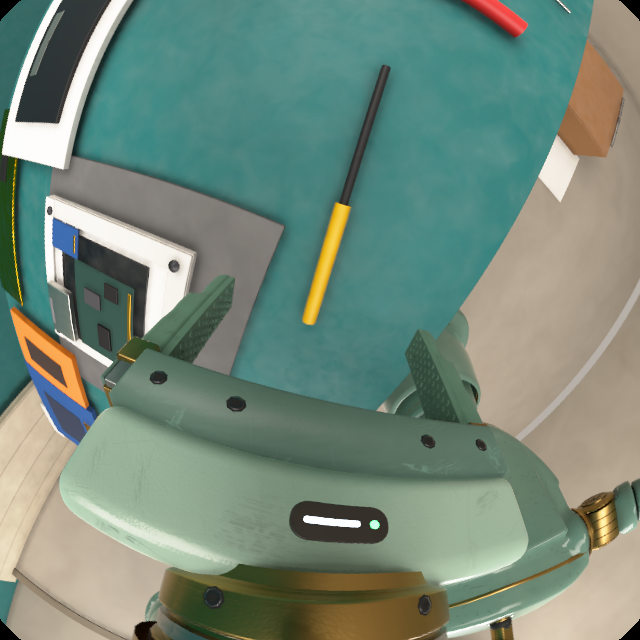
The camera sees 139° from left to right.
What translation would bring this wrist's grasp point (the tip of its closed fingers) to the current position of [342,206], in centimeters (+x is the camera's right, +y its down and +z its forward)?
(2.0, -11.6, 10.3)

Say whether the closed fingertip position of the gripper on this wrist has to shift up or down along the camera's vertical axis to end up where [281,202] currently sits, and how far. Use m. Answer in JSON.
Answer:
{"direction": "up", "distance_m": 0.130}

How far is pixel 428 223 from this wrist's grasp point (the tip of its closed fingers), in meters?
0.20

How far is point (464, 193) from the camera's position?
25.1 centimetres

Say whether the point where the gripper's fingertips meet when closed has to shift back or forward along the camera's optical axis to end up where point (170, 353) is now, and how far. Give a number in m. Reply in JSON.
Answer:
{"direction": "back", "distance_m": 0.072}

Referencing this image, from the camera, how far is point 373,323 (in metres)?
0.34

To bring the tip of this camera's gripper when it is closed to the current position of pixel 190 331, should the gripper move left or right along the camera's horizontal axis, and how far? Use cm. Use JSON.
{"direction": "left", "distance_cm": 5.4}

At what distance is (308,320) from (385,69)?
12.12 inches

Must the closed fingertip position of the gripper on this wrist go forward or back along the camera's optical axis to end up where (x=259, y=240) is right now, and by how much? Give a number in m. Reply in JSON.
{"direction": "forward", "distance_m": 0.133}

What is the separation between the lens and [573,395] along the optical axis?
1396 mm

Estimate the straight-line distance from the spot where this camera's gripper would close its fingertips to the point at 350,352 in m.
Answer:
0.23

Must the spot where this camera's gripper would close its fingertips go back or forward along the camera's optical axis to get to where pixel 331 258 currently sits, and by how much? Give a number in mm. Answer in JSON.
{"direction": "forward", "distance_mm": 134}

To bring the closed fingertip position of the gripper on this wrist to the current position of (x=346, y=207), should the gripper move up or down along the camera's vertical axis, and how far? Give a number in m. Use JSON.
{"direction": "up", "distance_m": 0.116}

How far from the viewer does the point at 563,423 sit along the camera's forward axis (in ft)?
4.55

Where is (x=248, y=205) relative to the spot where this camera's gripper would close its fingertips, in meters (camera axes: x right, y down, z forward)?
(-0.085, -0.129, 0.122)

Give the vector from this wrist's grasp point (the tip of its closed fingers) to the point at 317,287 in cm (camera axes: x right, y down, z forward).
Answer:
(-0.6, -3.6, 15.1)

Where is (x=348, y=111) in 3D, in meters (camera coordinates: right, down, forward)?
(0.030, -0.220, 0.217)

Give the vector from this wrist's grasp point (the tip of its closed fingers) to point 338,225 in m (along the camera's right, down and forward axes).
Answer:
(0.016, -0.099, 0.114)
